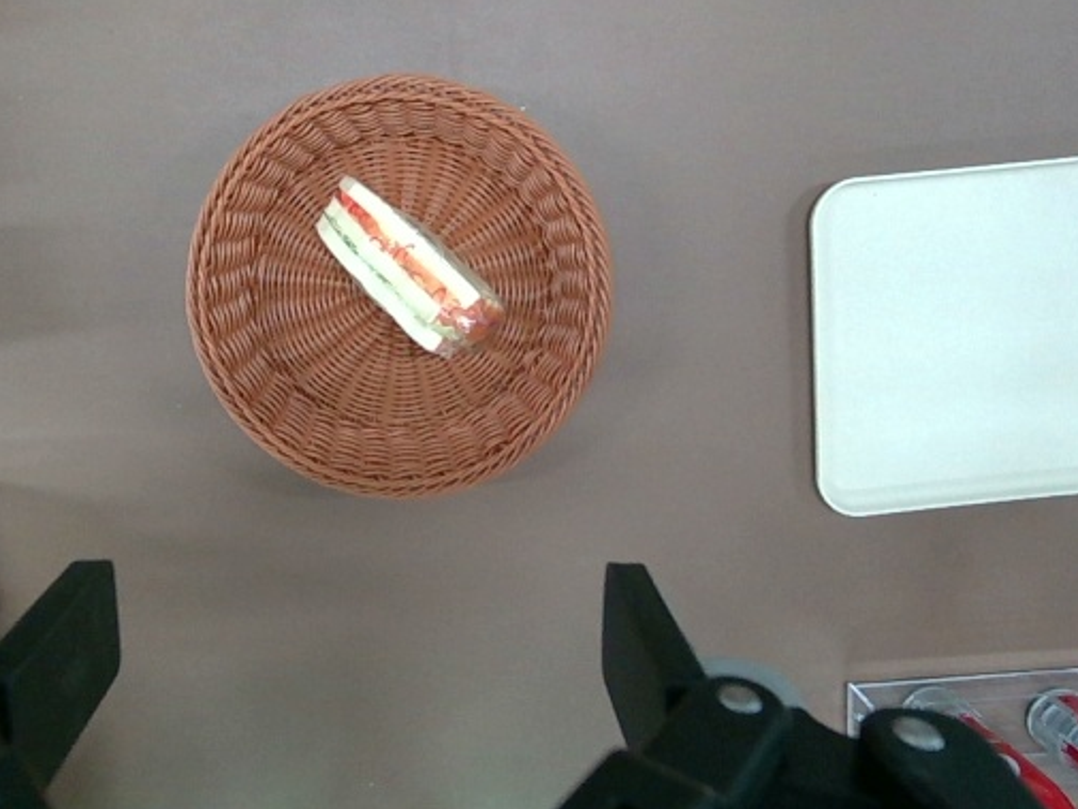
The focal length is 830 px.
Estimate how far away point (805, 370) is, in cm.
64.1
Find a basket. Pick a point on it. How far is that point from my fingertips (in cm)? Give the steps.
Where the fingertips would meet: at (367, 575), depth ≈ 16.3 cm
Basket: at (383, 417), depth ≈ 62.5 cm
Ahead = object depth - fingertip depth = 62.5 - 16.3 = 46.2 cm
Right of the fingertips ≈ -2.2 cm
Down from the fingertips ≈ 2.8 cm
Straight-line distance = sqrt(ahead^2 + right^2 + down^2) = sqrt(46.2^2 + (-2.2)^2 + 2.8^2) = 46.3 cm
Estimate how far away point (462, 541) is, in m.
0.66
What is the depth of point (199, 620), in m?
0.66
